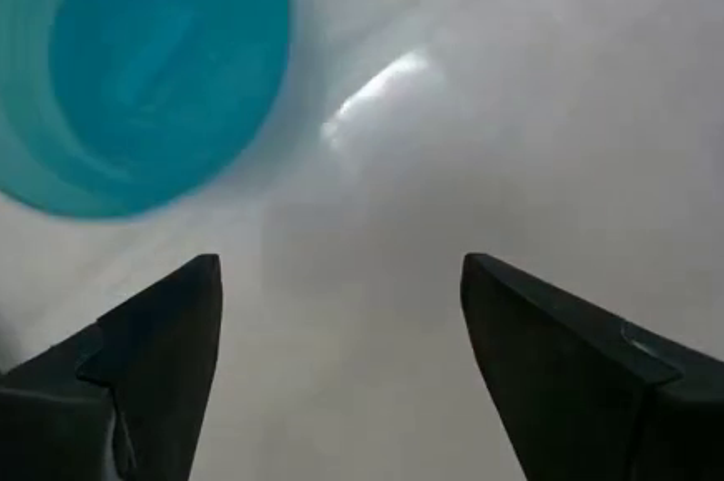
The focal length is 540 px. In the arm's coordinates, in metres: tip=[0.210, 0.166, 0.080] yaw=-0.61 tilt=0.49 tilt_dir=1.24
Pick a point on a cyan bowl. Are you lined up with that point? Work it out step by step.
Cyan bowl: pixel (105, 42)
Going straight down, the gripper lands at: (356, 268)
Offset right in the picture ≈ -0.095 m
Offset up in the picture ≈ 0.087 m
Picture right, in the arm's axes = (cos(yaw), sin(yaw)) = (cos(-0.61), sin(-0.61)) = (0.820, -0.573)
Picture up, in the arm's axes = (-sin(yaw), cos(yaw)) = (0.573, 0.820)
Move = offset right · picture right + offset up · picture up = -0.095 · (0.820, -0.573) + 0.087 · (0.573, 0.820) = (-0.028, 0.126) m
New position = tip + move = (0.210, 0.166) + (-0.028, 0.126) = (0.182, 0.292) m
Length of the move = √((-0.028)² + 0.126²) = 0.129 m
Lined up (within 0.02 m)? 0.129 ≥ 0.02, so no
